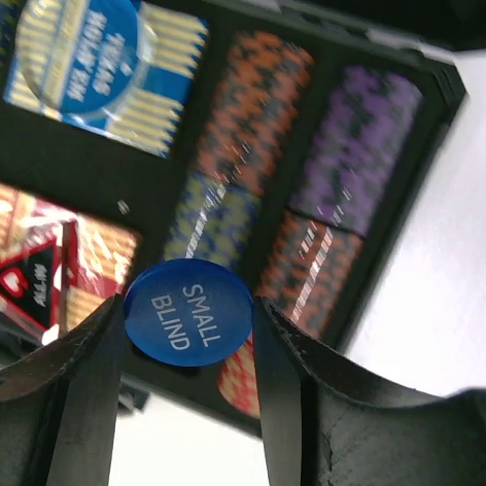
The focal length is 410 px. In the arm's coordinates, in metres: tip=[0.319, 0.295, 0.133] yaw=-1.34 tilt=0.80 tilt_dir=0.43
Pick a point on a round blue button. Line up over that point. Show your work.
Round blue button: pixel (186, 306)
Where the gripper would land: (191, 305)
Error right in the image: about -0.001 m
Error up in the image: about 0.000 m
Image right, in the arm's axes = (cos(yaw), sin(yaw)) = (cos(-1.34), sin(-1.34)) = (0.229, -0.973)
Image up, in the arm's axes = (-sin(yaw), cos(yaw)) = (0.973, 0.229)
Move = error right * image right + error up * image up = -0.001 * (0.229, -0.973) + 0.000 * (0.973, 0.229) = (0.000, 0.001) m
Goal = tip + move = (0.319, 0.295) + (0.000, 0.001) = (0.319, 0.296) m
Length of the move = sqrt(0.000^2 + 0.001^2) = 0.001 m
Already lined up (within 0.02 m)? 0.001 < 0.02, so yes
